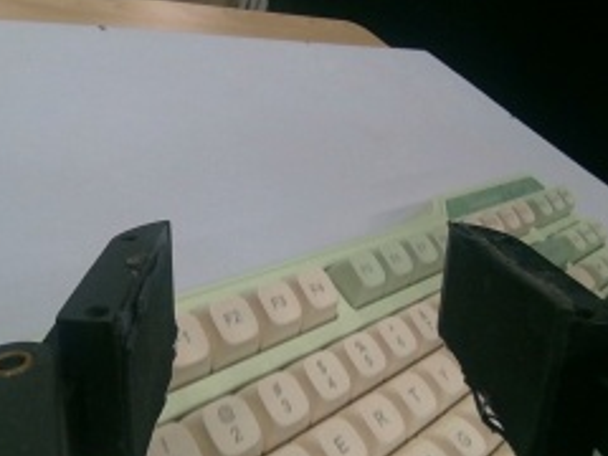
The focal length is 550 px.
Compared with the spot at pixel (92, 350), the spot at pixel (11, 290) is farther from the lens by 0.110 metres.
Compared with the spot at pixel (216, 348), the spot at pixel (59, 262) is farther from the lens by 0.042 metres.
Compared with the spot at pixel (449, 366), the spot at pixel (16, 59) is farther from the lens by 0.086 metres.
Relative to the camera, the spot at pixel (340, 452) sits at a depth of 0.150 metres.
Going straight from the spot at pixel (92, 350) to the spot at pixel (340, 452) covers 0.100 metres.
